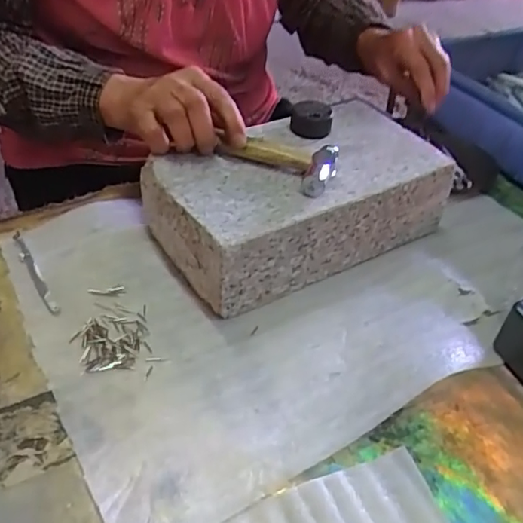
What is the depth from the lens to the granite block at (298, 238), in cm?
50.0
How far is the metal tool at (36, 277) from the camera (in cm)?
45.5
